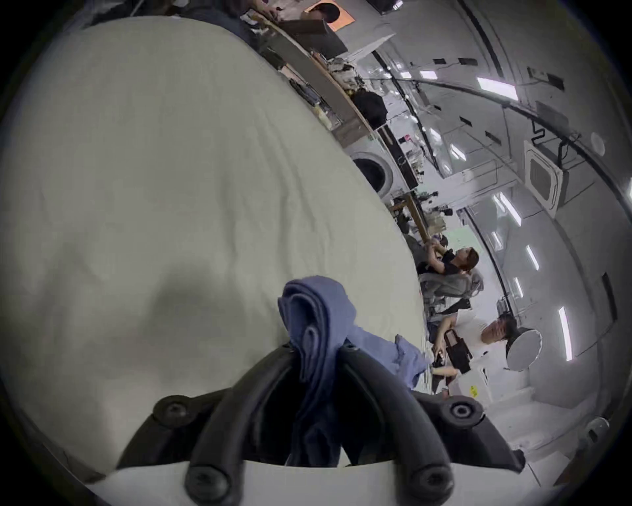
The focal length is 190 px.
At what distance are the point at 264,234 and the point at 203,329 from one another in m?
0.136

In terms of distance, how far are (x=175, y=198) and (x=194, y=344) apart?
0.449ft

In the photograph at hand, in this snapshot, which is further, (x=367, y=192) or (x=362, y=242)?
(x=367, y=192)

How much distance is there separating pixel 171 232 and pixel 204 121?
0.179 m

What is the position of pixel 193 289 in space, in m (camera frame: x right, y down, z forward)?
(-0.108, 0.031, 0.140)

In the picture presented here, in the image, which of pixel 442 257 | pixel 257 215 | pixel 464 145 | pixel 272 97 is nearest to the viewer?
pixel 257 215

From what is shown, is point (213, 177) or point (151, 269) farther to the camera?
point (213, 177)

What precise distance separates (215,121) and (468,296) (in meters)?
2.059

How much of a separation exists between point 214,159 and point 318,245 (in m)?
0.214

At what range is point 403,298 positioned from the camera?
70.1cm

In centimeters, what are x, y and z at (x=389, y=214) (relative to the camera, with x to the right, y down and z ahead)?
(47.2, -25.3, 114.3)

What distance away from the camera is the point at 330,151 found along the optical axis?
632 millimetres

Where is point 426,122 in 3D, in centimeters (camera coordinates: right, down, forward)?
(463.6, -554.6, 576.5)

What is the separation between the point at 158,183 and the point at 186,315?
0.128 meters

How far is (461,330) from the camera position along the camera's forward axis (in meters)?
1.114

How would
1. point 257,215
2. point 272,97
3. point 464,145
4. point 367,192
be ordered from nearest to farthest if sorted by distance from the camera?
1. point 257,215
2. point 272,97
3. point 367,192
4. point 464,145

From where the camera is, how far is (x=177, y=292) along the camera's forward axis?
0.420 feet

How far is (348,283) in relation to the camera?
1.198 feet

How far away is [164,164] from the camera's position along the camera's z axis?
5.44 inches

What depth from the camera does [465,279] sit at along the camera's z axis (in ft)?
4.418

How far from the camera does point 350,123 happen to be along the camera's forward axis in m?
1.036

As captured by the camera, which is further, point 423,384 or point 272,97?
point 423,384

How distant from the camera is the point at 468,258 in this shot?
1.375m
